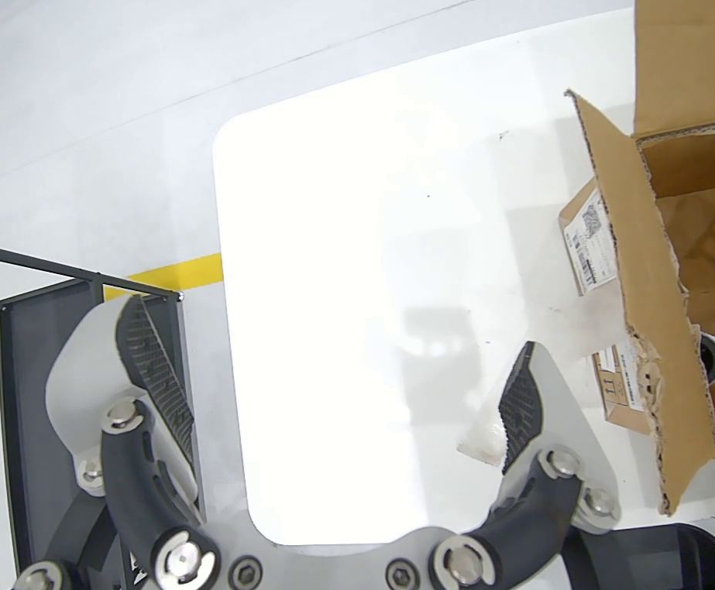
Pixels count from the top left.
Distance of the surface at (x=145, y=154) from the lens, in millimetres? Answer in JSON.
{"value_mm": 1308}

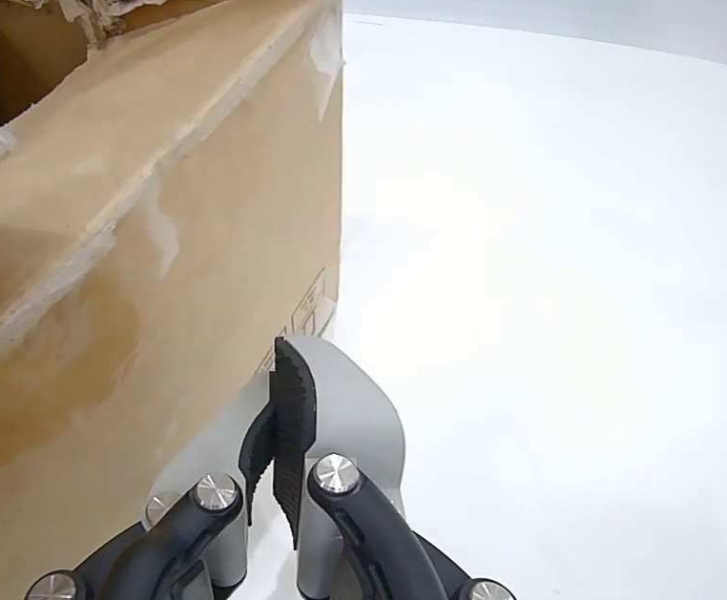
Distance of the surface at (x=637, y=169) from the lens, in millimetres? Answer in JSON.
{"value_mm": 355}

